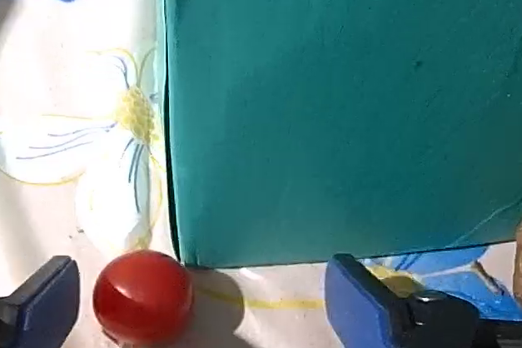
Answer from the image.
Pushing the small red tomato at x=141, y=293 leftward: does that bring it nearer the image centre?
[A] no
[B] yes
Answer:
[A]
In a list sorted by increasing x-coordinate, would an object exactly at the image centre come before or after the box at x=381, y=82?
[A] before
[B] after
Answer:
[A]
